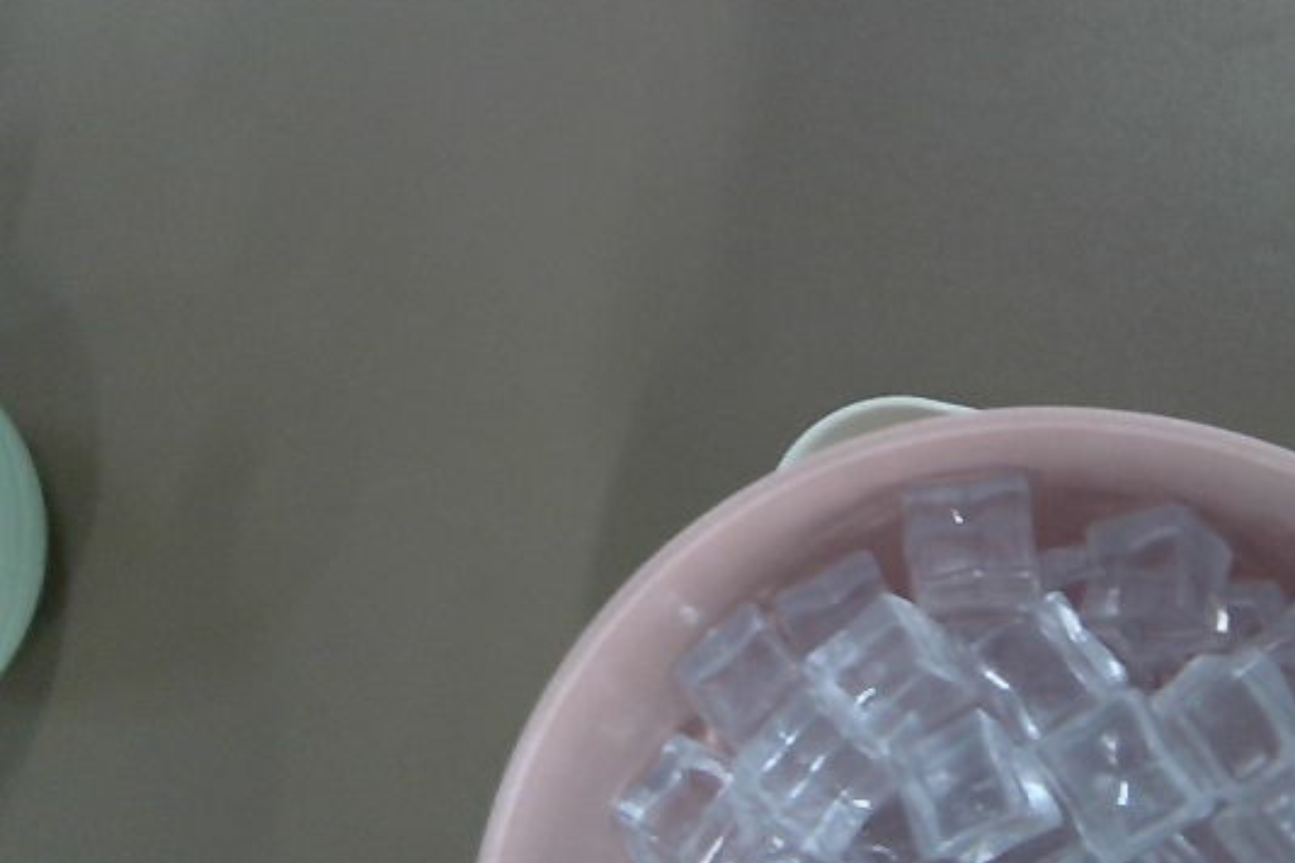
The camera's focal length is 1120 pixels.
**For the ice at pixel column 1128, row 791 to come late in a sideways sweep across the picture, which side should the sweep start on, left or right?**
left

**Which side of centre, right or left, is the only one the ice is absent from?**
left

